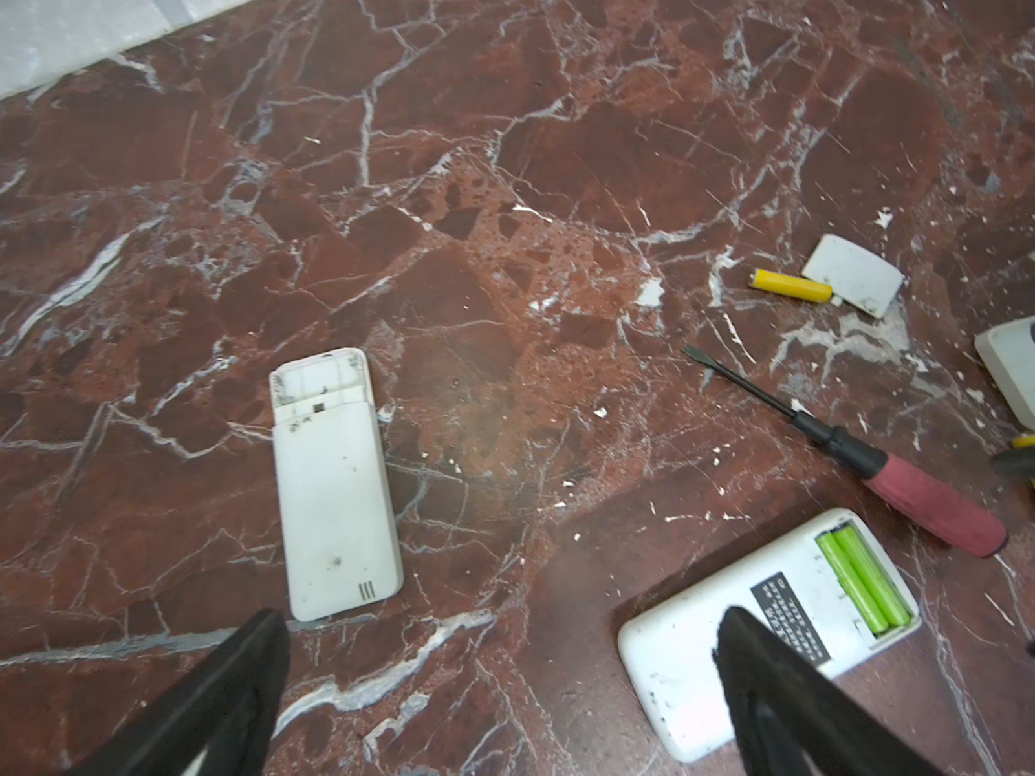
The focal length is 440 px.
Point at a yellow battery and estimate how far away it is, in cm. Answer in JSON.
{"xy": [770, 281], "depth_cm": 25.7}
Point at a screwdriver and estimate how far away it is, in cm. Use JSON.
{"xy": [916, 494], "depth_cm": 21.1}
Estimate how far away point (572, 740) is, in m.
0.204
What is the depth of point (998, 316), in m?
0.254
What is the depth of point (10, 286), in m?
0.291
